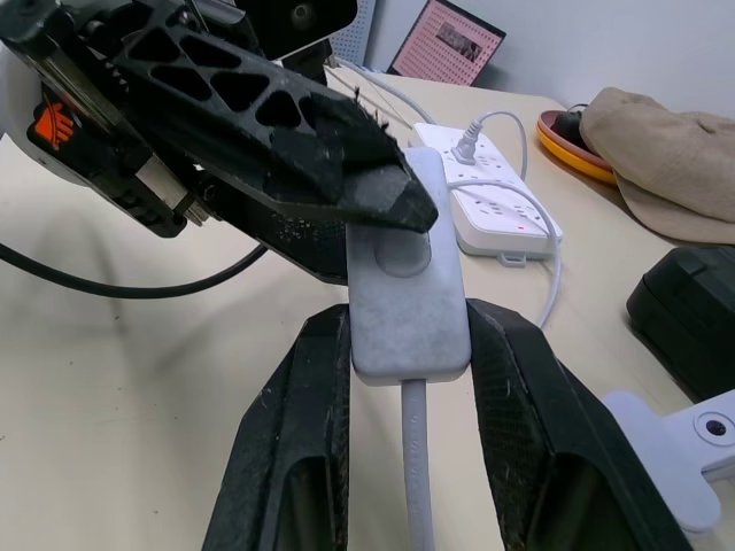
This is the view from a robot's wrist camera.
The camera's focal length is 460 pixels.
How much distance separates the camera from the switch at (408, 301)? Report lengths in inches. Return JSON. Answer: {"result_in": 3.7}
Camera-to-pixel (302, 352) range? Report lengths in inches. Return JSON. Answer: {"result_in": 3.0}
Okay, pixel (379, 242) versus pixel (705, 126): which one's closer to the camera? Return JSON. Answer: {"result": "pixel (379, 242)"}
